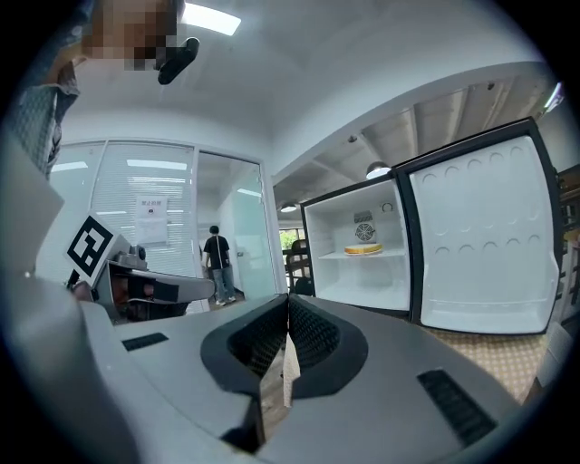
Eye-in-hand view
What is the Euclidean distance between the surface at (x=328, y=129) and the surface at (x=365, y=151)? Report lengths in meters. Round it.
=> Just about 2.5 m.
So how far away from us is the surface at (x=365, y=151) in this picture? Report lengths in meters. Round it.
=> Roughly 3.0 m.
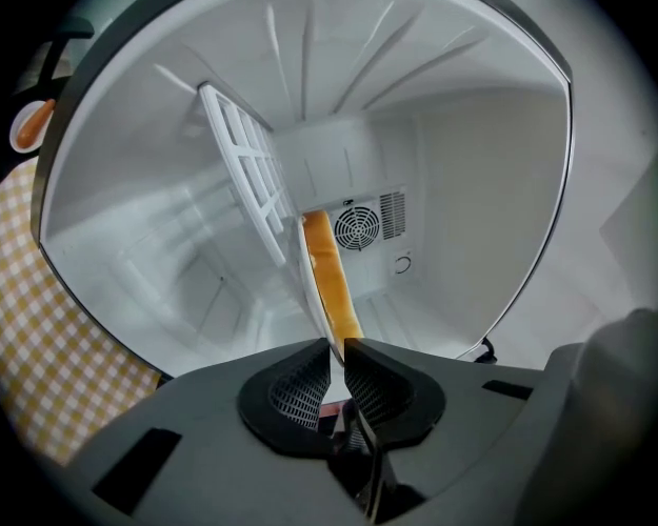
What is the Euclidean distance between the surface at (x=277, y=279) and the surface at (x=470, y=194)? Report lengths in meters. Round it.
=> Just about 0.3 m.
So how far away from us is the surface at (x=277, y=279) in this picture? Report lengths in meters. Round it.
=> Roughly 0.3 m.
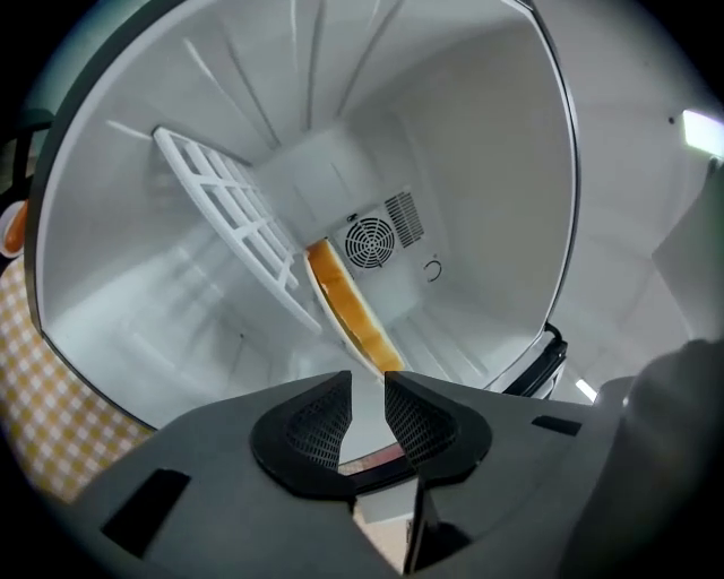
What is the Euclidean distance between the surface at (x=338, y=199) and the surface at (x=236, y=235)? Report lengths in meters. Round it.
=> Just about 0.2 m.
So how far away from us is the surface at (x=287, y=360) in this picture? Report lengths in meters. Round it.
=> Roughly 0.3 m.
